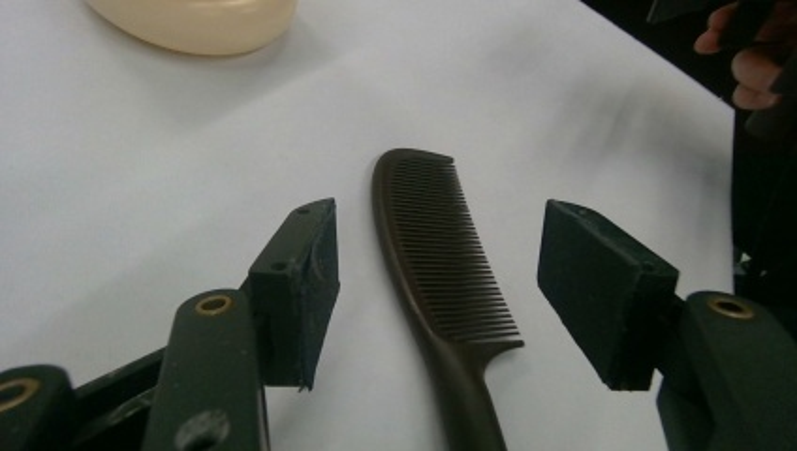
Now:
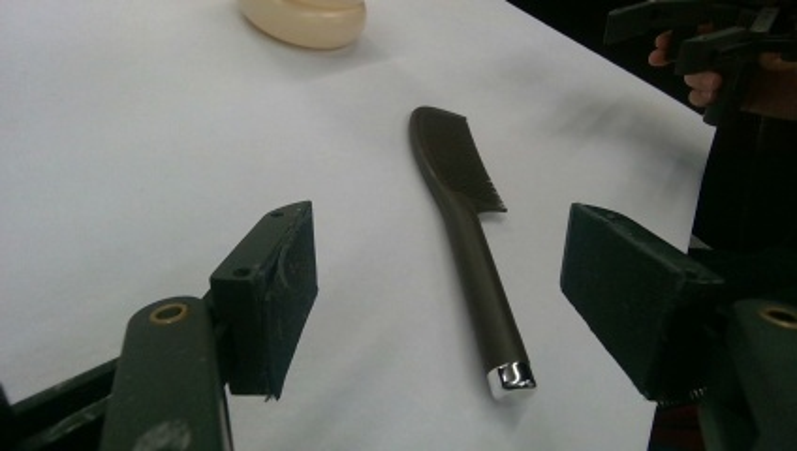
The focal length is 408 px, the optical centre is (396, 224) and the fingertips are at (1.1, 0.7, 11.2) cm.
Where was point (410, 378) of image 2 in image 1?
out of view
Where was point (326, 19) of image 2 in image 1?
[230, 9]
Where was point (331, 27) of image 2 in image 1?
[241, 19]
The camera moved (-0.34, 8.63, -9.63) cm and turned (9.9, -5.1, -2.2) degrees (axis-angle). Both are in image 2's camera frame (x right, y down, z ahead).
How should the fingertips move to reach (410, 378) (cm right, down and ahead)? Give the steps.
In image 1: out of view, so can't triangulate
Depth by eye ≈ 16.9 cm
Right of the camera = (x − centre x) × depth / focal length = (410 − 396) × 16.9 / 408 = 0.6 cm
Down from the camera = (y − centre y) × depth / focal length = (378 − 224) × 16.9 / 408 = 6.4 cm
Offset = (right, down, depth) − fingertips = (0.6, 6.4, 16.9) − (1.1, 0.7, 11.2) = (-0.5, 5.7, 5.7) cm
If I closed now, would that point be between the fingertips? no
